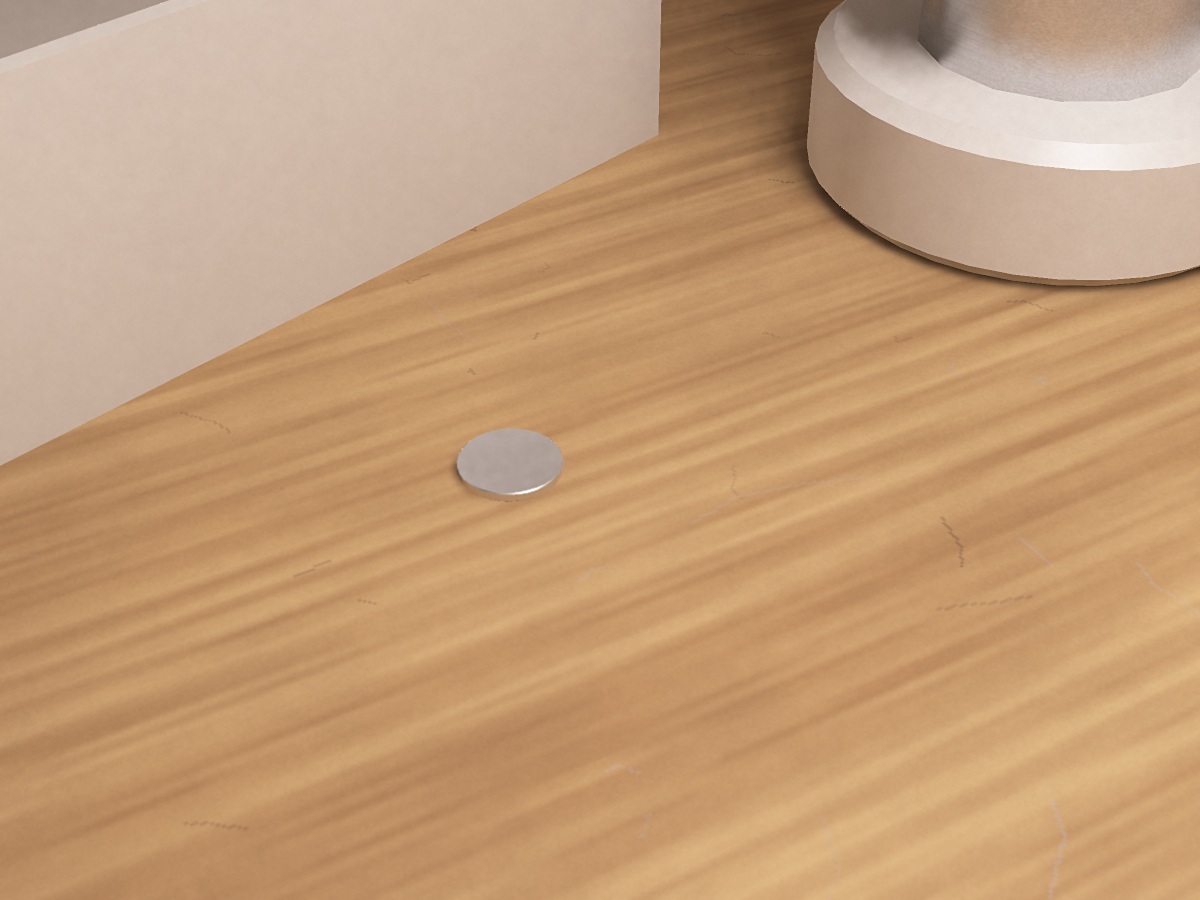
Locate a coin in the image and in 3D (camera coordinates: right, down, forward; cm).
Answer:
(510,464), at (-1.7, 0.3, 31.6)

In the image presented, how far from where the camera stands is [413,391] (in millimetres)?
339

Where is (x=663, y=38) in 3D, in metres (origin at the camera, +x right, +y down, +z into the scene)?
(0.018, -0.118, 0.474)

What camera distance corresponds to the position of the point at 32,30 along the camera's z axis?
0.472 metres

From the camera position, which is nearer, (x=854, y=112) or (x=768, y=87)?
(x=854, y=112)

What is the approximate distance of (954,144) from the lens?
356mm

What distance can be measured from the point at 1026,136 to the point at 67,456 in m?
0.207

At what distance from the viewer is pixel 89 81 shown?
0.977 ft

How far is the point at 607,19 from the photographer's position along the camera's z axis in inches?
15.50

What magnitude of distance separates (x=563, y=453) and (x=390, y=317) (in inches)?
2.42

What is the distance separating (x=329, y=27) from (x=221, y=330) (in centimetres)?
6.6

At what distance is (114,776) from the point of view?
25.8cm

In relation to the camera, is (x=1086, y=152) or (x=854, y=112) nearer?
(x=1086, y=152)

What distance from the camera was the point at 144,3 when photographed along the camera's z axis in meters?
0.487

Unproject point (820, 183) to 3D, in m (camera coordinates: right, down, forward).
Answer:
(0.053, -0.064, 0.398)

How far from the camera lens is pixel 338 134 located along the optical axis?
34.7cm

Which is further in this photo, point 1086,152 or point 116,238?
point 1086,152

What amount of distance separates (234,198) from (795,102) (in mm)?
171
